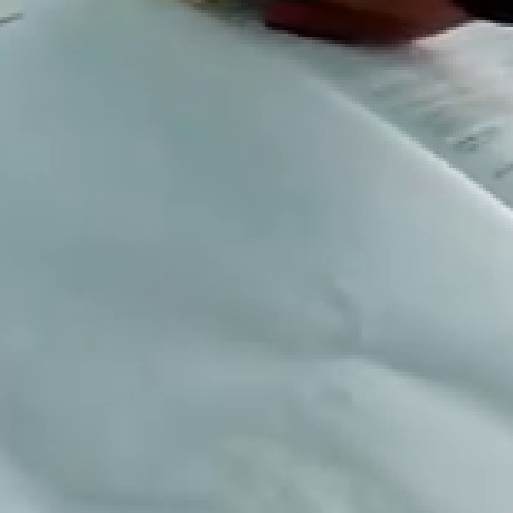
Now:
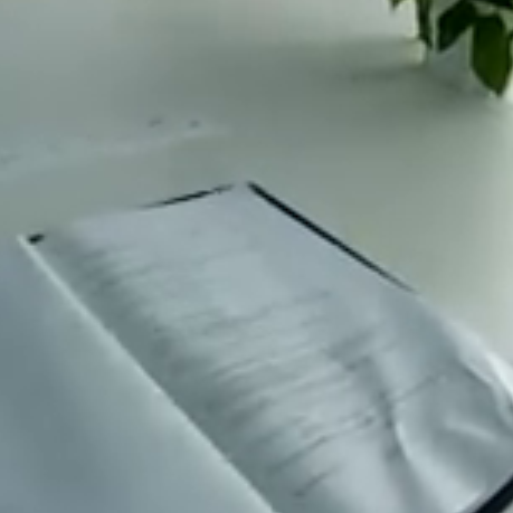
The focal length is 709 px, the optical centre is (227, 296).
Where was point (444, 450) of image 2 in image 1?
out of view
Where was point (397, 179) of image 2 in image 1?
out of view
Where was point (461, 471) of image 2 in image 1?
out of view
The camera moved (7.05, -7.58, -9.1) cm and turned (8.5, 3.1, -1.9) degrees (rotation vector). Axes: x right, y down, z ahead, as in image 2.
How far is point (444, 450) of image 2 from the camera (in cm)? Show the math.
In image 1: out of view, so can't triangulate
Depth ≈ 33.3 cm
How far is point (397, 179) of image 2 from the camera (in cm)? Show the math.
In image 1: out of view, so can't triangulate
Depth ≈ 61.4 cm
